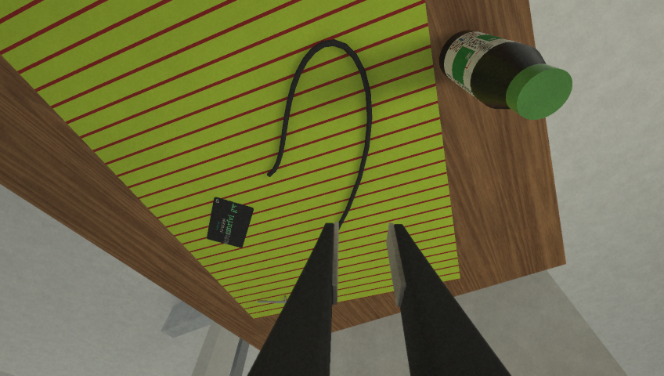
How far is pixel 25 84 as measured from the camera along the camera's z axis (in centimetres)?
28.3

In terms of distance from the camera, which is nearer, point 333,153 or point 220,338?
point 333,153

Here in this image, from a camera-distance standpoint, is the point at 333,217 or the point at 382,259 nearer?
the point at 333,217

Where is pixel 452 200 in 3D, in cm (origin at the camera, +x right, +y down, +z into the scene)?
(16.2, 1.7, 36.8)

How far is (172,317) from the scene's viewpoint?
6.595 feet

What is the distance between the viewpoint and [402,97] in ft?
0.945

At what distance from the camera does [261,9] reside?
0.244 m

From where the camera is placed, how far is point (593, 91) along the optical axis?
3.840ft

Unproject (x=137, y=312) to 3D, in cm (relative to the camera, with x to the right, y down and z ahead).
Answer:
(-155.9, 99.5, 219.2)

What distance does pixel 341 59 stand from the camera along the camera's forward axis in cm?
26.7

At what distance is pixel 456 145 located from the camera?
320 mm

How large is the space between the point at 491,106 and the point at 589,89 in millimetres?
1421

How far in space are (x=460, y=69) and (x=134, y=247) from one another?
0.497m

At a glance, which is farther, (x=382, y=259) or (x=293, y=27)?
(x=382, y=259)

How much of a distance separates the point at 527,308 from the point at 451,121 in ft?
1.667

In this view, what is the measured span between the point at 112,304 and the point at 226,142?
2.591 meters

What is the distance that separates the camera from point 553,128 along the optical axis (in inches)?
49.91
